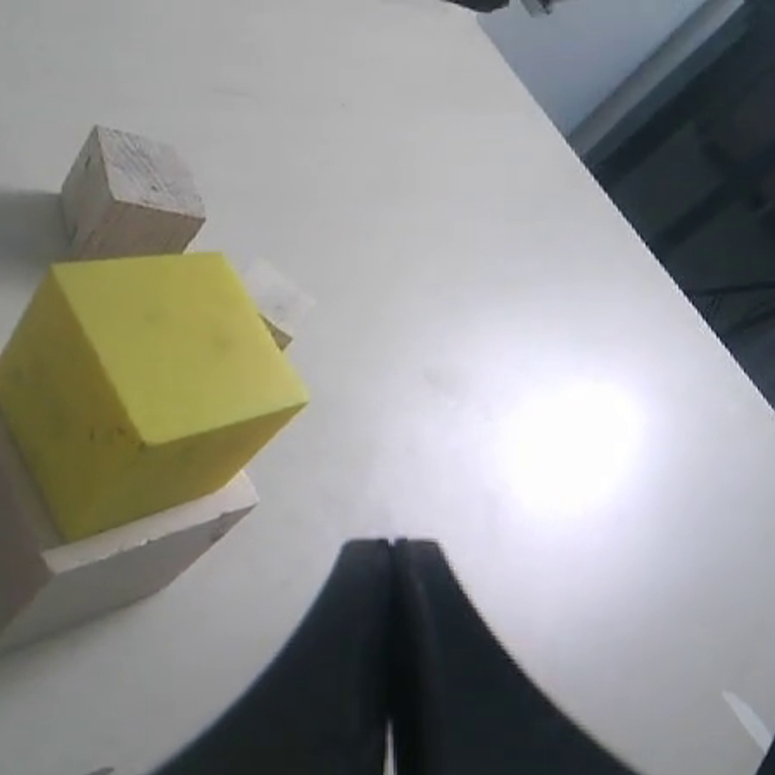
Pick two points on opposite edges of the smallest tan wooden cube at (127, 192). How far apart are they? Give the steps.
Real size: about 6.9 cm
Endpoints: (63, 192), (197, 192)
Apparent size = 197 - 63 = 134 px
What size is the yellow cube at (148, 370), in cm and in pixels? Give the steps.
Real size: about 8.3 cm
Endpoints: (15, 439), (259, 314)
Apparent size = sqrt((259 - 15)^2 + (439 - 314)^2) = 274 px
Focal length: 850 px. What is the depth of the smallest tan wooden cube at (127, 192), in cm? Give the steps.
Depth = focal length * real size / apparent size = 850 * 6.9 / 134 = 43.8 cm
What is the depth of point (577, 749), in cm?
7.0
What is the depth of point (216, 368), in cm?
24.9
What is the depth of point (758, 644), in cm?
61.0
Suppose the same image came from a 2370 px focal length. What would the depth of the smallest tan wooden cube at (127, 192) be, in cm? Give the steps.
Depth = focal length * real size / apparent size = 2370 * 6.9 / 134 = 122.0 cm
